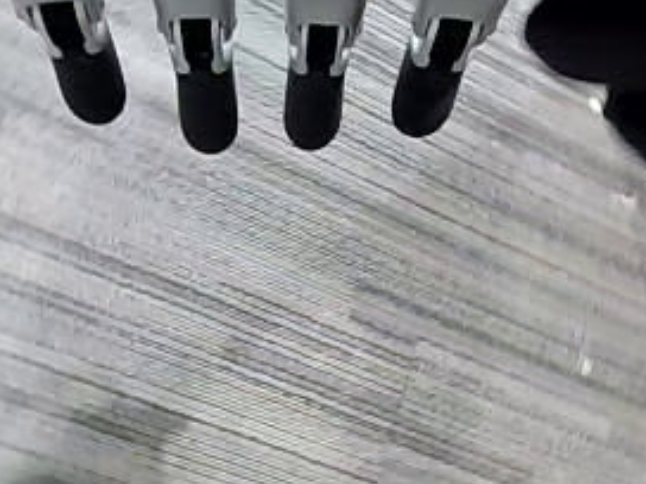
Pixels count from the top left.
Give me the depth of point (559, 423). 697mm
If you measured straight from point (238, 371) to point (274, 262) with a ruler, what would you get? 94mm
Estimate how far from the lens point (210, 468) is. 562mm
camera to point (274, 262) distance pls 607mm
